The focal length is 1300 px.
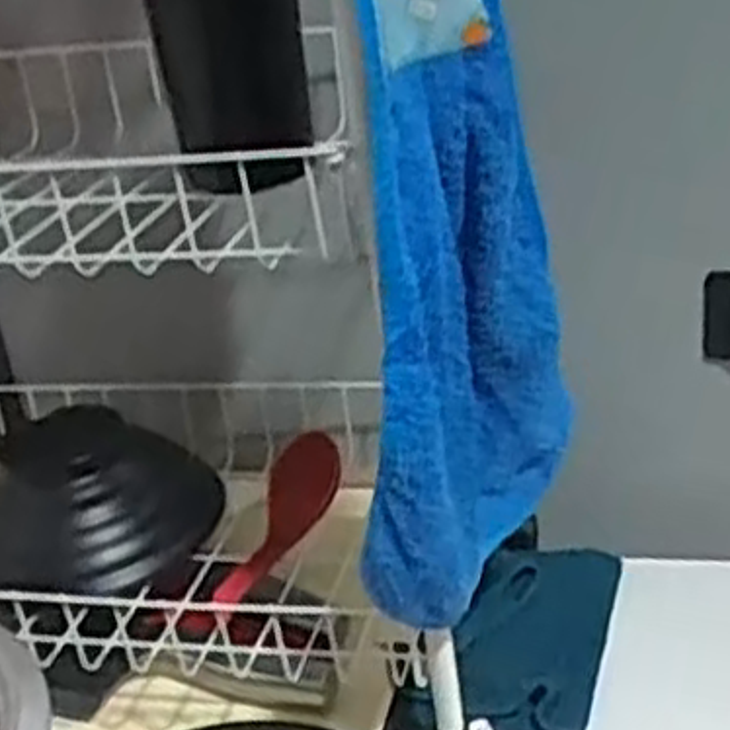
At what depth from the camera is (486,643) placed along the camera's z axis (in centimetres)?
69.6

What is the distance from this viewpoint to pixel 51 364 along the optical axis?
2.796 feet

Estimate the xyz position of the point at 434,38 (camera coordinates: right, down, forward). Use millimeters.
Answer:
(27, -126, 501)

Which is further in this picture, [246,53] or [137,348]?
[137,348]

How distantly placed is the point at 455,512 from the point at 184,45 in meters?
0.242

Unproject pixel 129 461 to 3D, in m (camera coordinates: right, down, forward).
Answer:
(-0.136, 0.056, 0.759)

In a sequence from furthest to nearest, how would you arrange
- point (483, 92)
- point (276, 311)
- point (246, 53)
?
point (276, 311) → point (246, 53) → point (483, 92)

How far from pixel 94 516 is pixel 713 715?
414 millimetres

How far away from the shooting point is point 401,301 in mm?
485

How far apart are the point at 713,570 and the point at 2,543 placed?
40.6 cm

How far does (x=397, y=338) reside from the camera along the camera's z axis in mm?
488

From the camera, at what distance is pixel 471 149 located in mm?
530

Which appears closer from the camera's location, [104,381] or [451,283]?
[451,283]

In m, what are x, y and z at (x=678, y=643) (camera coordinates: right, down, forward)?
(0.195, 0.173, 0.800)

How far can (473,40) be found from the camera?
1.683 ft

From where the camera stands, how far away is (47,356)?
2.785 ft

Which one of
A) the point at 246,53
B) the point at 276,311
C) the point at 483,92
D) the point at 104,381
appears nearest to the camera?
the point at 483,92

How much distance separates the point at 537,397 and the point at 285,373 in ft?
0.740

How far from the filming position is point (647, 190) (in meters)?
0.922

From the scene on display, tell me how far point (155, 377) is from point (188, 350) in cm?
4.0

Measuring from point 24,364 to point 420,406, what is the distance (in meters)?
0.442

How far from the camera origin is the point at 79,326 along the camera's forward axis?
2.670ft
